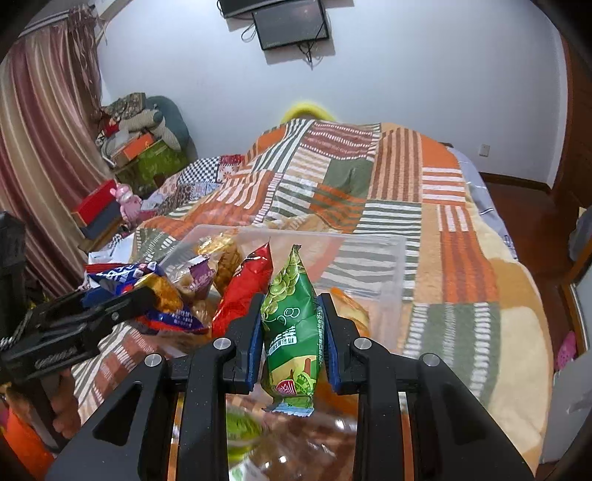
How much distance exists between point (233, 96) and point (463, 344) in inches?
63.85

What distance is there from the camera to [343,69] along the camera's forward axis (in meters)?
1.003

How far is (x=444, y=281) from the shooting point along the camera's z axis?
0.219 m

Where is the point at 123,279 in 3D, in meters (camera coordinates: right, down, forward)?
(-0.142, 0.029, 0.156)

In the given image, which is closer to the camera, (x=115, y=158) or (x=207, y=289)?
(x=207, y=289)

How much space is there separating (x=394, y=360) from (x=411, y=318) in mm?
152

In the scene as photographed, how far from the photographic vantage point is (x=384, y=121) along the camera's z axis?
1182 millimetres

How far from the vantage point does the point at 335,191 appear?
473 millimetres

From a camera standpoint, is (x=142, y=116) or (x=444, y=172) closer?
(x=444, y=172)

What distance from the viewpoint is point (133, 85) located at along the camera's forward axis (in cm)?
120.0

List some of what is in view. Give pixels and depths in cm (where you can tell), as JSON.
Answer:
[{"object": "patchwork bed", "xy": [463, 259], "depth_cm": 23.6}, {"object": "glossy green pea packet", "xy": [294, 318], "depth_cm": 9.0}, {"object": "clear rectangular plastic bin", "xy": [370, 259]}]

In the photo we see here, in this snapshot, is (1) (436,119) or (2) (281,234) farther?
(1) (436,119)

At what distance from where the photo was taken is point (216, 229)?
273 millimetres

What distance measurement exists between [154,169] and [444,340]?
5.429ft

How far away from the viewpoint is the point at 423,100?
39.13 inches

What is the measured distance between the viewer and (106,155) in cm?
123.7

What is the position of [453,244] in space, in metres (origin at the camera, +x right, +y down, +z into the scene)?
(0.248, -0.002, 0.281)

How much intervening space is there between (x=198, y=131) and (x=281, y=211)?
56.99 inches
